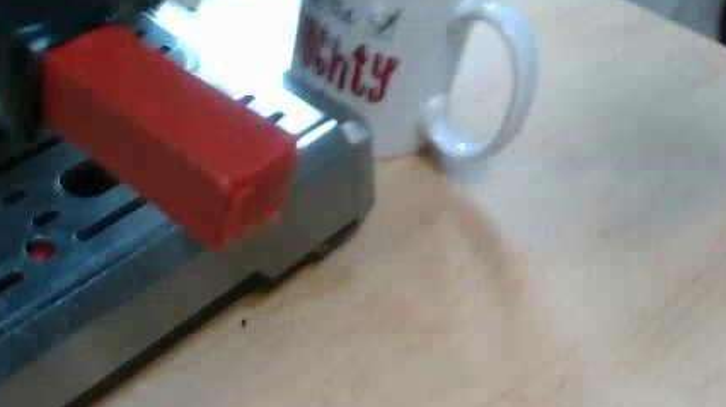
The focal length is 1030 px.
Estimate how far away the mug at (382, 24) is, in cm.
45.8
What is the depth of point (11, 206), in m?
0.37
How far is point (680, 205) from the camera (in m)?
0.50
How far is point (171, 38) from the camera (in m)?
0.45
